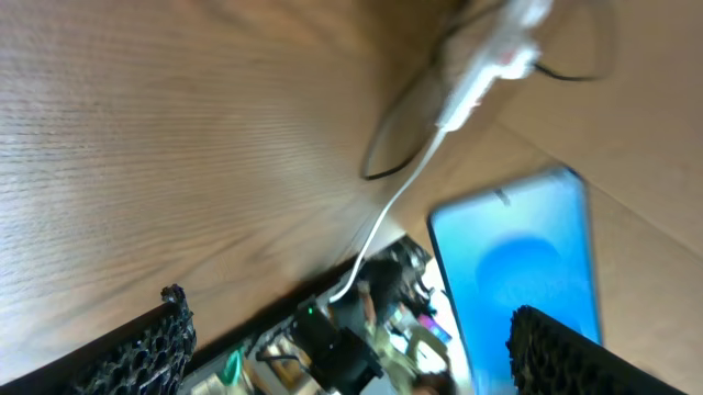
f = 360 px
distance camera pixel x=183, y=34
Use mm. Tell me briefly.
Pixel x=183, y=34 has a depth from the camera of 159 millimetres.

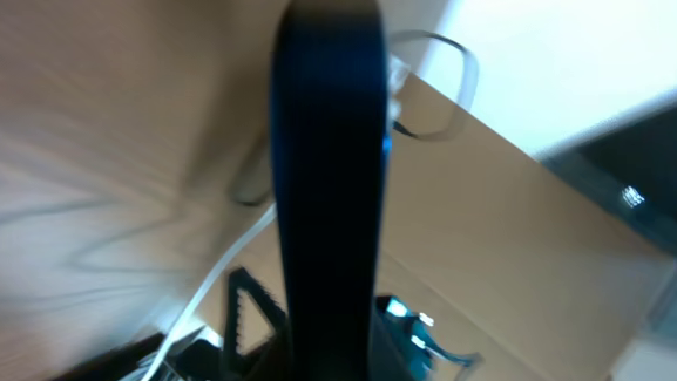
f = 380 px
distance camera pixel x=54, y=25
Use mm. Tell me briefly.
Pixel x=54, y=25 has a depth from the camera of 127 millimetres.

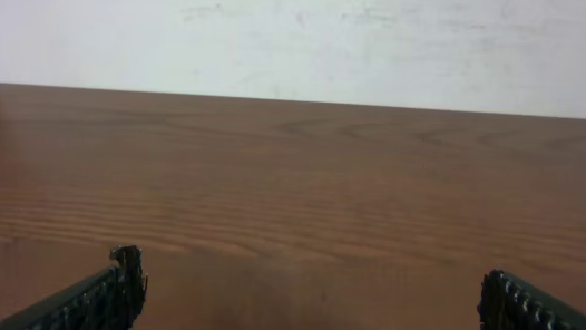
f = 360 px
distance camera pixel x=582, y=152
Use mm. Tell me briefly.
Pixel x=582, y=152 has a depth from the camera of 492 millimetres.

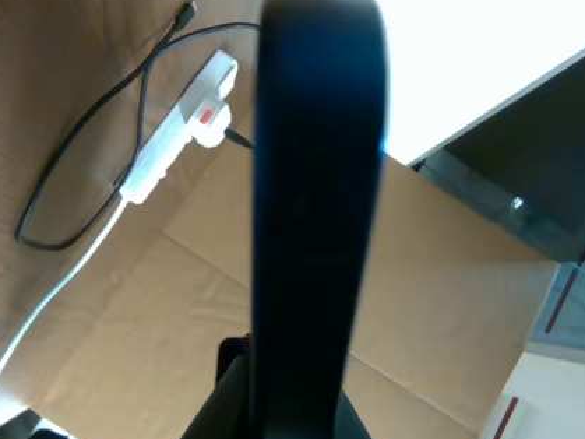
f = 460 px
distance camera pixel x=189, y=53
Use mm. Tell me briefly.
Pixel x=189, y=53 has a depth from the camera of 470 millimetres.

